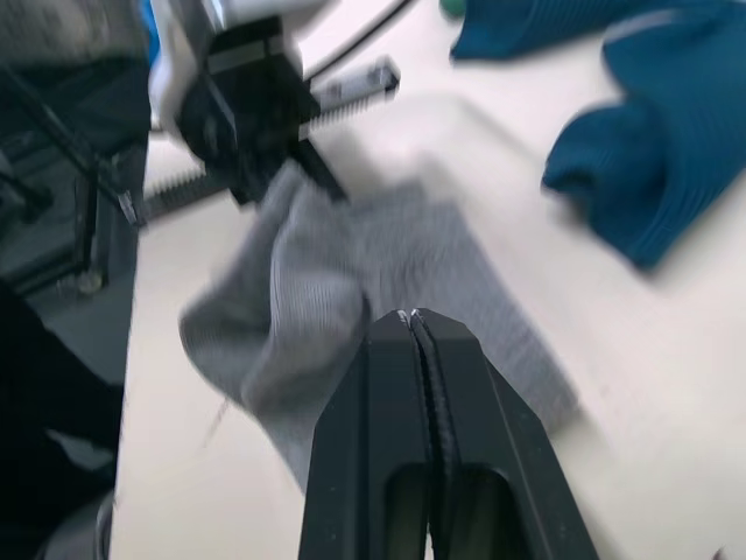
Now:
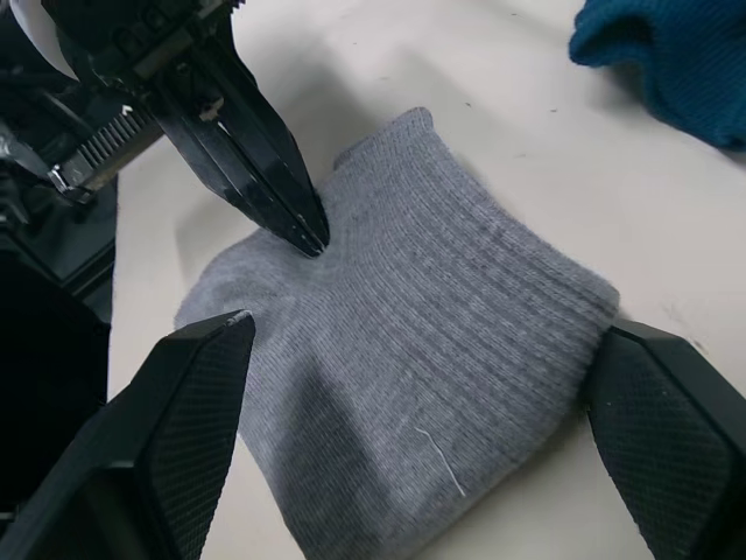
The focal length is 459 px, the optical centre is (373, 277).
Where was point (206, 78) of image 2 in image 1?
[281, 151]
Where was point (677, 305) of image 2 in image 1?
[594, 365]
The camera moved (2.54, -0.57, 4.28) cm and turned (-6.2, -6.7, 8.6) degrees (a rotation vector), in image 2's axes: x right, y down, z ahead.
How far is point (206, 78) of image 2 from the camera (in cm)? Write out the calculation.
Same point in image 1: (281, 151)
Lens distortion: small
Without the rotation = (281, 151) rotated by (6.2, 6.7, -8.6) degrees = (312, 111)
Shift in x = 312 - 206 = 106 px
Pixels from centre = 312 - 373 = -61 px
Depth = (focal length * move right - pixels from centre * move ahead) / shift = (459 * 2.54 - (-61) * 4.28) / 106 = (1165.86 - (-261.08)) / 106 = 1426.94 / 106 = 13.5 cm
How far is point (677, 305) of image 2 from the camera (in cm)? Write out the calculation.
Same point in image 1: (594, 365)
Lens distortion: small
Without the rotation = (594, 365) rotated by (6.2, 6.7, -8.6) degrees = (669, 279)
Shift in y = 279 - 305 = -26 px
Pixels from centre = 279 - 277 = 2 px
Depth = (focal length * move down - pixels from centre * move ahead) / shift = (459 * (-0.57) - 2 * 4.28) / (-26) = (-261.63 - 8.56) / (-26) = -270.19 / (-26) = 10.4 cm
